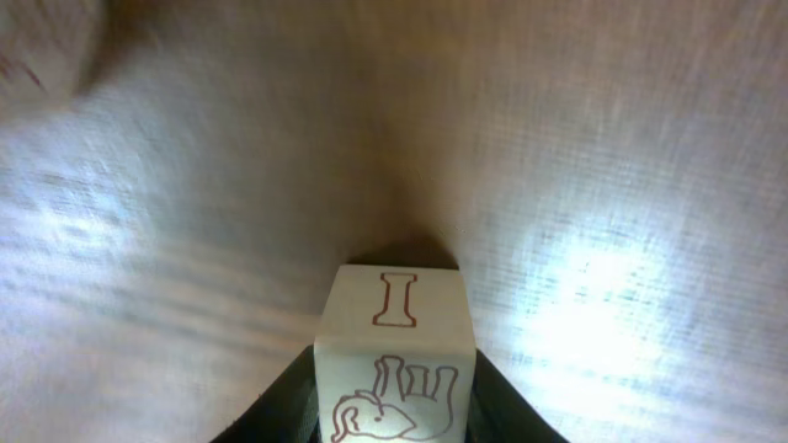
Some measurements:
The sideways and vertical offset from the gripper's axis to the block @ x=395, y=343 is 0.00 m right and 0.02 m up.
